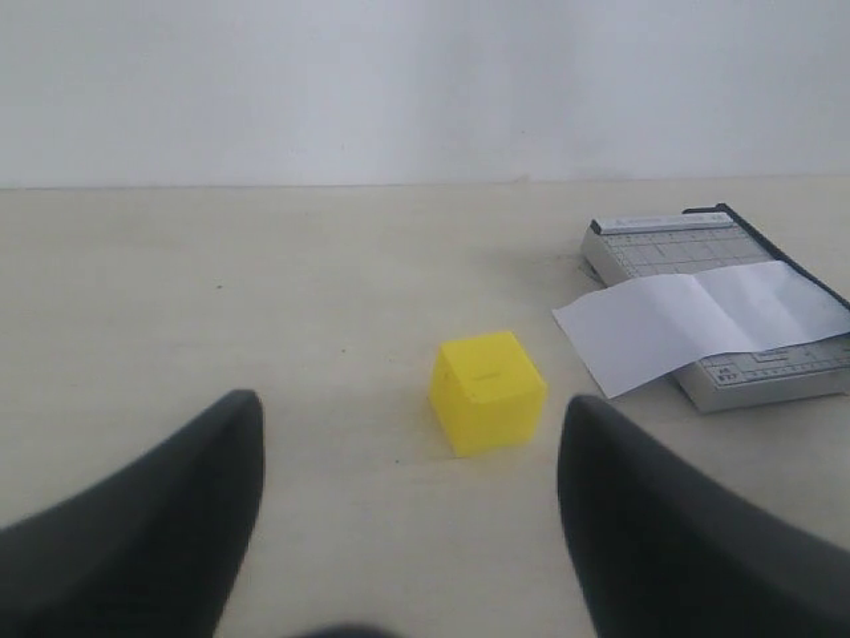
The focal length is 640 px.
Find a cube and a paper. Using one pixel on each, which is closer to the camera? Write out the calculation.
Cube: at (488, 388), depth ≈ 44.4 cm
Paper: at (647, 326), depth ≈ 56.0 cm
Comparison: 44.4 < 56.0
Closer: cube
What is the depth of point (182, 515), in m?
0.080
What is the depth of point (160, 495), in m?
0.078
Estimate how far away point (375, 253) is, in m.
0.648
